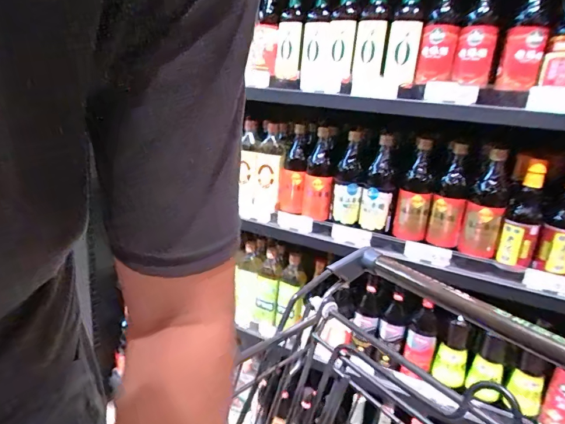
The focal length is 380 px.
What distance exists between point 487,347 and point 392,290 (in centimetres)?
21.8

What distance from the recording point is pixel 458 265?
0.771 meters

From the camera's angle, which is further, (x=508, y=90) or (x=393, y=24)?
(x=393, y=24)

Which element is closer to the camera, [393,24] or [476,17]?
[476,17]

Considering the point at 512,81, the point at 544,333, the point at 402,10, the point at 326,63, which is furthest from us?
the point at 326,63

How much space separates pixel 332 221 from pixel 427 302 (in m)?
0.269

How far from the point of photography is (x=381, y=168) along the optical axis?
0.812 metres

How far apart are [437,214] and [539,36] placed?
0.345m

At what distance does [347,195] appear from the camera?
0.859 meters

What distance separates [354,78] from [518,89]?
0.959ft

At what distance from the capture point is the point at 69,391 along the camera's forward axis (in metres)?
0.402

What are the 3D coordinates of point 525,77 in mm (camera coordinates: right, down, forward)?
(396, -220, 624)

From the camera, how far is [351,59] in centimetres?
77.9

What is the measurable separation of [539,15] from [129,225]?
703mm

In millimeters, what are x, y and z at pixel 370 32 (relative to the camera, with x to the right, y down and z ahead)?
(173, -351, 750)

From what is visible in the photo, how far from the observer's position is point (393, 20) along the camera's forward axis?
72.9 cm

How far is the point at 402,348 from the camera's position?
0.879 m

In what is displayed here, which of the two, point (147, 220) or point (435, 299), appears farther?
point (435, 299)

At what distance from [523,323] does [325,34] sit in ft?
2.144

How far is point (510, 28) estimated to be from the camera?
0.646m

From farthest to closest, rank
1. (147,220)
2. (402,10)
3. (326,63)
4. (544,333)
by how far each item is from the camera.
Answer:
(326,63) → (402,10) → (544,333) → (147,220)

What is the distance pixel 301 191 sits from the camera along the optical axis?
0.925 metres

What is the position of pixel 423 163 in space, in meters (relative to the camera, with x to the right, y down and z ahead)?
(0.290, -0.100, 0.789)
